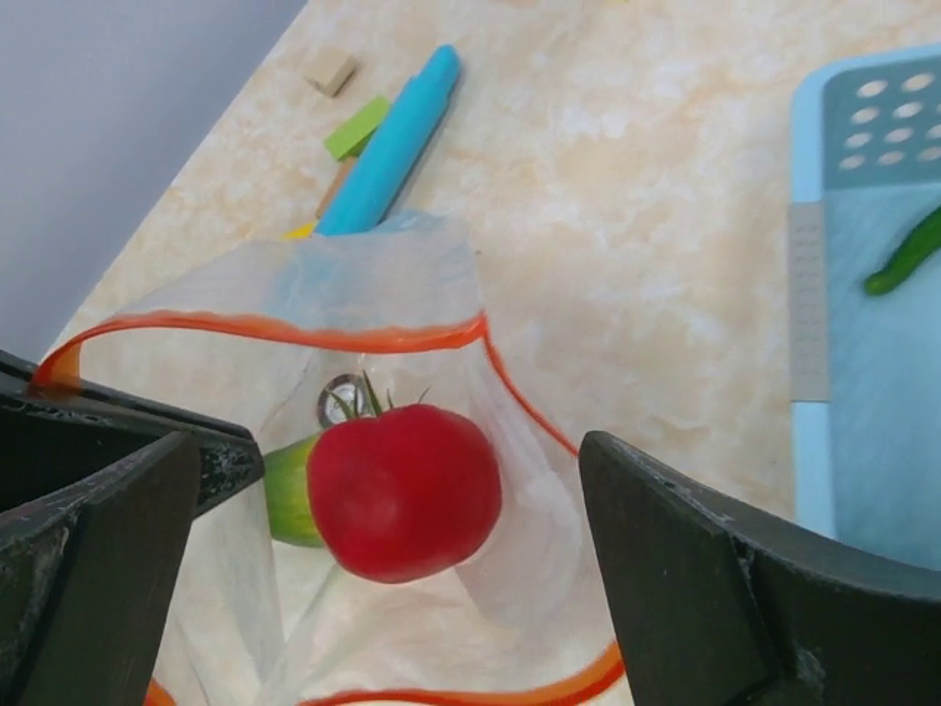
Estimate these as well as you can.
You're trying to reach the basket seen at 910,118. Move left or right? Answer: Right.
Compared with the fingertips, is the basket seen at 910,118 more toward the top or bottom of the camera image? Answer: The basket seen at 910,118 is nearer the top of the camera image than the fingertips.
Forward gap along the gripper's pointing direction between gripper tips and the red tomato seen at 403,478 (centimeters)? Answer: About 3.8 cm along the axis.
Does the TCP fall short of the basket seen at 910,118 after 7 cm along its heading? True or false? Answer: true
